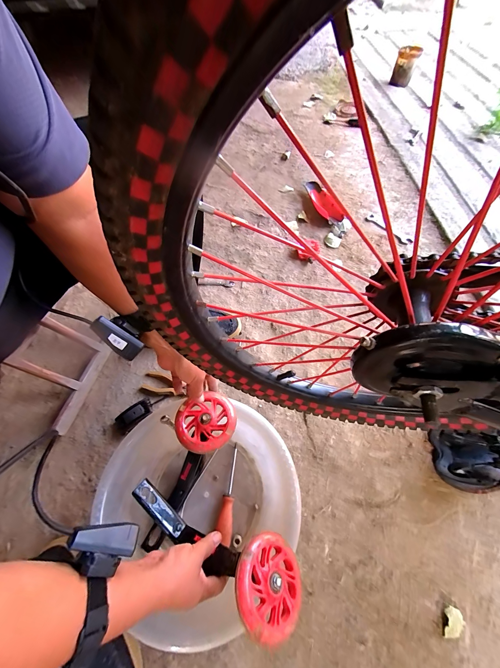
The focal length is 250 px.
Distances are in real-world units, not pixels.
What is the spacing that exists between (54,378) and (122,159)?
630 millimetres

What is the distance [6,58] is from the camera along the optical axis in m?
0.148

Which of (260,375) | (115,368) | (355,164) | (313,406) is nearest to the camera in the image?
(260,375)

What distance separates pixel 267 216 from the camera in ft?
2.976

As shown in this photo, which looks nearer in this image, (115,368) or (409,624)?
(409,624)

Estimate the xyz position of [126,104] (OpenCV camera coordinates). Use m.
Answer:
(-0.049, -0.091, 0.100)

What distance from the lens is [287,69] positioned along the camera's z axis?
4.934 ft

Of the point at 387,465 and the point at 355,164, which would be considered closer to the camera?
the point at 387,465

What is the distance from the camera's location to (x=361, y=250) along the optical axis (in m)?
0.834

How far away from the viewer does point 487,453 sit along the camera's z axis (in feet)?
1.612

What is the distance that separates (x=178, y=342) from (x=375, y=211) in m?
0.917

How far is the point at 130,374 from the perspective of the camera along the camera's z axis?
0.655 m

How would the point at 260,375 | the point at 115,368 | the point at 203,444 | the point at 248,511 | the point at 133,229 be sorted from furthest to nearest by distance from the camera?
the point at 115,368
the point at 248,511
the point at 203,444
the point at 260,375
the point at 133,229

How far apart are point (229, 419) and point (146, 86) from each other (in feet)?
1.460

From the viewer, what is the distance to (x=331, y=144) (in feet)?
3.772

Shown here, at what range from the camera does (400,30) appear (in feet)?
5.738

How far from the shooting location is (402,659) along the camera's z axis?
40.4 centimetres

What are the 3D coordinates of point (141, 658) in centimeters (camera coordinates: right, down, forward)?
(-17.7, 53.1, 40.9)

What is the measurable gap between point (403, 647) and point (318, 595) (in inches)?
5.57

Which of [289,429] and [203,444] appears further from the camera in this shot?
[289,429]

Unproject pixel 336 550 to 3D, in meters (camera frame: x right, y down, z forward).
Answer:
(0.163, 0.409, 0.473)

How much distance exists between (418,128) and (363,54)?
41.97 inches

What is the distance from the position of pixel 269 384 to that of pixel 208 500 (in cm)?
32.6
